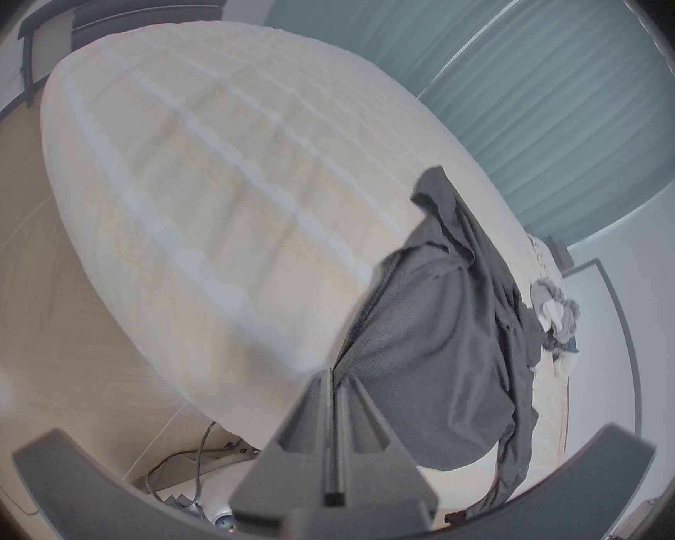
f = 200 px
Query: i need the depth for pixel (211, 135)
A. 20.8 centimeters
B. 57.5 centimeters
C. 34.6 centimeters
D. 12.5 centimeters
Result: D. 12.5 centimeters
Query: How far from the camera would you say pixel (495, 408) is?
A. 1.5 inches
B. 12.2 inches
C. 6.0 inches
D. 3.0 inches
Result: C. 6.0 inches
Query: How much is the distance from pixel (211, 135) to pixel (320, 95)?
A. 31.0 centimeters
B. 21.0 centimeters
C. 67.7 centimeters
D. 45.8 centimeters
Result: B. 21.0 centimeters
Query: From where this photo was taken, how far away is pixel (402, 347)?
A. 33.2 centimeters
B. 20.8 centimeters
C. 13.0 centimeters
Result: C. 13.0 centimeters
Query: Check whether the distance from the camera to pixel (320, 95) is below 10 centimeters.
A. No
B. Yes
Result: A. No
